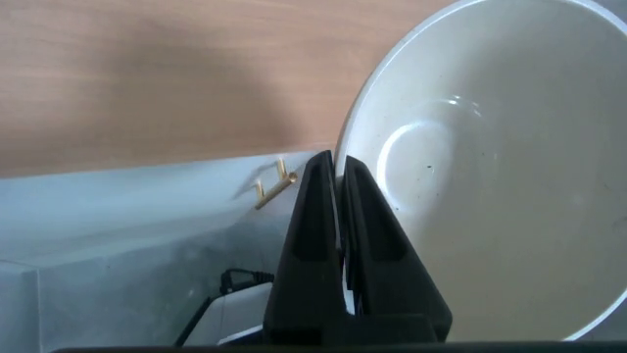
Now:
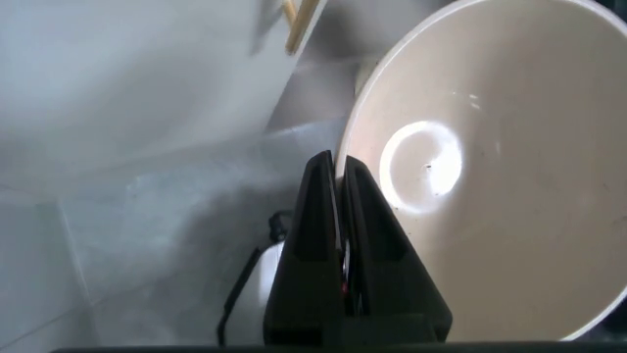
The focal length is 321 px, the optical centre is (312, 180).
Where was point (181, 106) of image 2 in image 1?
[170, 219]
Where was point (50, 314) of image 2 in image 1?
out of view
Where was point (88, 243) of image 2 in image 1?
[55, 308]
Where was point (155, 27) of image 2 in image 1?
[170, 197]
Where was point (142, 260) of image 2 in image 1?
[103, 326]
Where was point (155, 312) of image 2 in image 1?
out of view
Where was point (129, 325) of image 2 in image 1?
out of view
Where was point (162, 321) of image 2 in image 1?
out of view
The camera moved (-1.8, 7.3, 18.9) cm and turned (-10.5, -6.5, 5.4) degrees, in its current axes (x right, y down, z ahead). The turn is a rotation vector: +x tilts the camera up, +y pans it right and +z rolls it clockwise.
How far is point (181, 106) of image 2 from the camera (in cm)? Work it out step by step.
In image 1: (170, 219)
Lens distortion: small
Corrected for the turn = (170, 219) rotated by (10.5, 6.5, -5.4) degrees = (214, 170)
Shift in y = 170 - 106 = 64 px
Pixels from centre = 170 - 180 = -10 px
Depth = (focal length * move down - pixels from centre * move ahead) / shift = (321 * 7.3 - (-10) * 18.9) / 64 = (2343.3 - (-189)) / 64 = 2532.3 / 64 = 39.6 cm
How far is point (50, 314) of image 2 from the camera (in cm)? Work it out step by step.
In image 1: out of view, so can't triangulate
Depth ~ 51.6 cm
